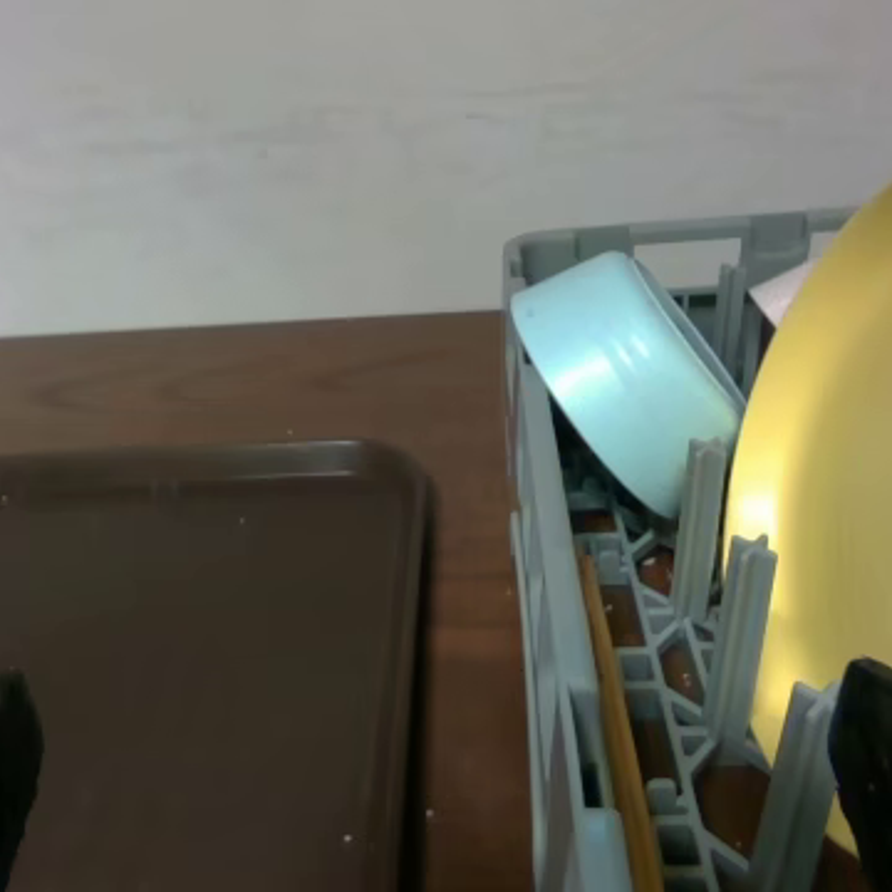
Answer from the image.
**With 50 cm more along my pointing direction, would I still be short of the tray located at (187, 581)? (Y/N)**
N

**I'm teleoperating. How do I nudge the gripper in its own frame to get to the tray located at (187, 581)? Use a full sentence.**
Go 10.7 cm to the left, 13.8 cm down and 23.5 cm forward.

